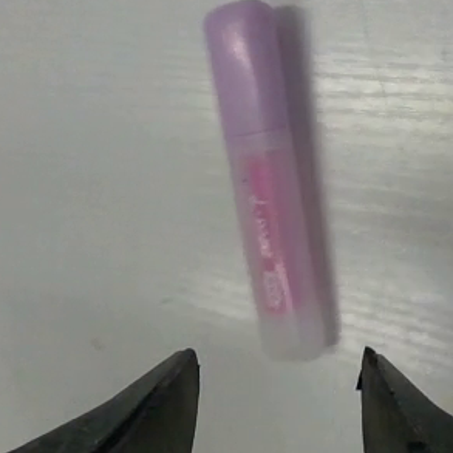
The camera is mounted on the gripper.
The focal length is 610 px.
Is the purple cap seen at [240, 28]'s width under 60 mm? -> Yes
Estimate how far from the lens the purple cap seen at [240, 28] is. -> Approximately 0.185 m
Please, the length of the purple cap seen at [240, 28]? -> Approximately 0.039 m
